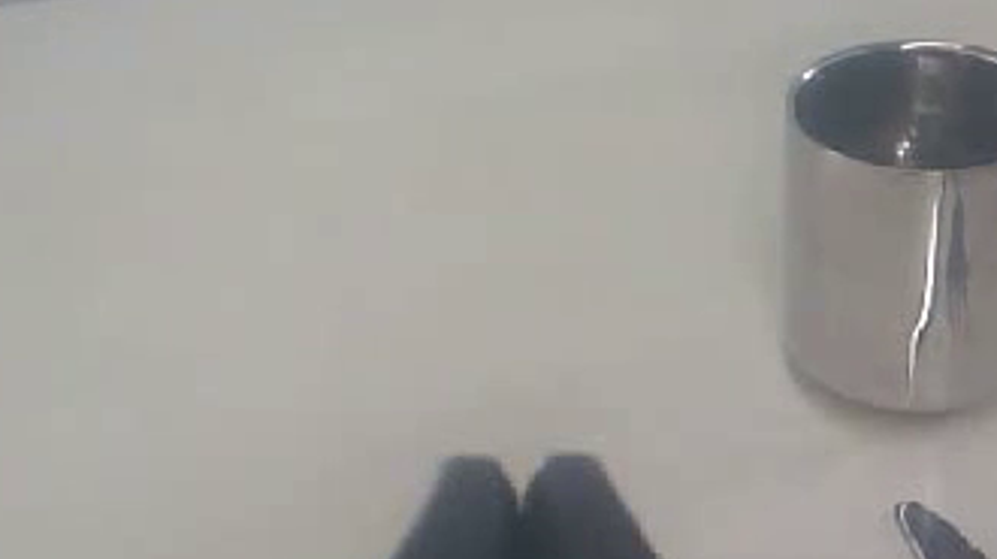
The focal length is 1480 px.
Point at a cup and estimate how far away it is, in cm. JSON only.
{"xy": [907, 234], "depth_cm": 34.4}
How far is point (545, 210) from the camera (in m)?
0.479
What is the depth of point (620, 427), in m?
0.387
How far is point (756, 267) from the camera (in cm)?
44.4
